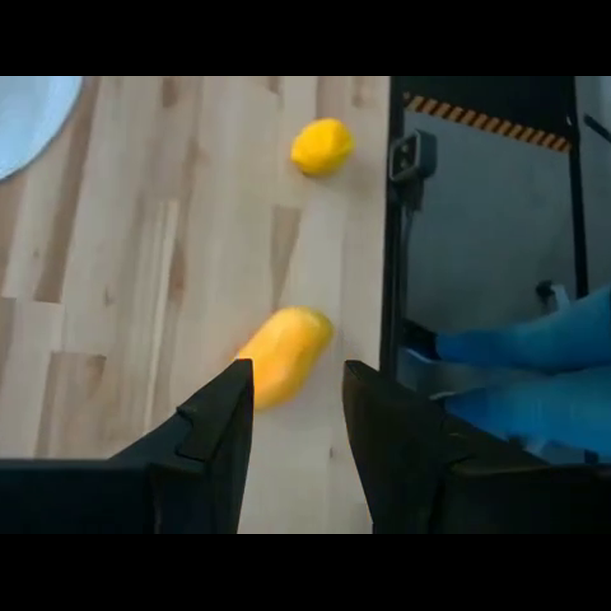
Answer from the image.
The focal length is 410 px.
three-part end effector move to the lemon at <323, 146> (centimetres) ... right 4, up 7, forward 34
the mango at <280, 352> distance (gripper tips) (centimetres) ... 24
